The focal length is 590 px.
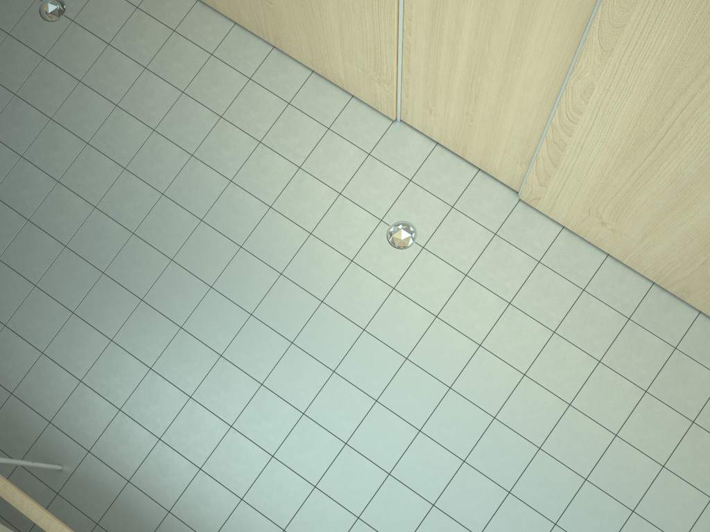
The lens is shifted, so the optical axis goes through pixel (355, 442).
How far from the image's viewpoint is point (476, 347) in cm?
362

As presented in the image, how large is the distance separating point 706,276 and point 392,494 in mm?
2126

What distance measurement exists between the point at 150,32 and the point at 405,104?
187 centimetres

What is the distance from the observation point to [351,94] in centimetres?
385

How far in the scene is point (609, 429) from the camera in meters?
3.51

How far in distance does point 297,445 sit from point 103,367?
53.1 inches

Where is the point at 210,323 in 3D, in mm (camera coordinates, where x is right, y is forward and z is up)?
(-916, 3734, 755)

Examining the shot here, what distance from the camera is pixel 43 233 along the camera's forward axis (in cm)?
387

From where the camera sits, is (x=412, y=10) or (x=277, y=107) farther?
(x=277, y=107)

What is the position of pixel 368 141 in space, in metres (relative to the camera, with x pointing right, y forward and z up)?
(0.09, 3.80, 1.94)

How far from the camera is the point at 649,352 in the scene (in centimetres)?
355

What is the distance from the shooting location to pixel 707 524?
3.42 metres

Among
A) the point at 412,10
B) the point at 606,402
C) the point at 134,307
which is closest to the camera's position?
the point at 412,10

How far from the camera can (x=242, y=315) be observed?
373cm

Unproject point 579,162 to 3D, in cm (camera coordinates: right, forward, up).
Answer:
(118, 308, 146)

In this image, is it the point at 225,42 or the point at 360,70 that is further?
the point at 225,42

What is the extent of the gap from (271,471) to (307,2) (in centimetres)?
268

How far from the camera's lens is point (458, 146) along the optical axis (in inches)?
144

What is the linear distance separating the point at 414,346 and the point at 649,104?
167 cm

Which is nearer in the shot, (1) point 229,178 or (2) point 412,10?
(2) point 412,10

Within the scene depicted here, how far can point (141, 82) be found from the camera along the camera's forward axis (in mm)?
3948

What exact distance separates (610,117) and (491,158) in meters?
0.95

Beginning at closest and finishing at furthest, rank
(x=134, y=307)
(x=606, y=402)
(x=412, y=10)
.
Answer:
1. (x=412, y=10)
2. (x=606, y=402)
3. (x=134, y=307)
